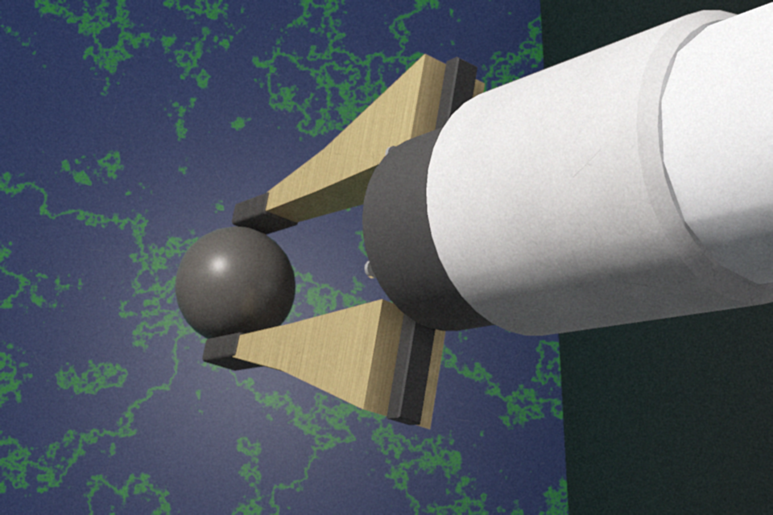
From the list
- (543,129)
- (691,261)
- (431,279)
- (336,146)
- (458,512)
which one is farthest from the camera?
(458,512)

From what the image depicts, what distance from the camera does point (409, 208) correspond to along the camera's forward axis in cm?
33.1

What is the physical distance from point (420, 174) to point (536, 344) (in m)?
1.232

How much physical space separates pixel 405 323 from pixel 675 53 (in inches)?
4.80

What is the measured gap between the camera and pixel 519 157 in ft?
0.954

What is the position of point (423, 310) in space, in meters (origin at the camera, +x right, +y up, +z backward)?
(0.010, -0.014, -0.345)

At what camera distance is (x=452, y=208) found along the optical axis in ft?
1.015

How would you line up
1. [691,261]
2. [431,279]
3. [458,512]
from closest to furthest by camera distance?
1. [691,261]
2. [431,279]
3. [458,512]

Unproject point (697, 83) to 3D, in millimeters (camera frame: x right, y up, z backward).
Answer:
(62, 35, -257)

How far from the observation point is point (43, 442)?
5.000 ft

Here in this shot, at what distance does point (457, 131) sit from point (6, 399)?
4.338 feet

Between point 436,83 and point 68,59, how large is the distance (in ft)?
4.343

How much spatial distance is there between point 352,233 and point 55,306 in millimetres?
371

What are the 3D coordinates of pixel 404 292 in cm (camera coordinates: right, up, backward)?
(0.5, -0.9, -34.3)

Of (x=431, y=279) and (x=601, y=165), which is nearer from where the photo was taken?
(x=601, y=165)

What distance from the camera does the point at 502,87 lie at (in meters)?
0.321

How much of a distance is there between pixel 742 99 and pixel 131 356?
4.460 feet

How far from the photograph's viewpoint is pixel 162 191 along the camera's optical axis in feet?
5.202

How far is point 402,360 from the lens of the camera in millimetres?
354

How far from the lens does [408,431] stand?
1524mm

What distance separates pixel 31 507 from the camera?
1.509 metres

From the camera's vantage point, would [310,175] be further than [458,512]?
No

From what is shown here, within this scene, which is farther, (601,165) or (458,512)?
(458,512)
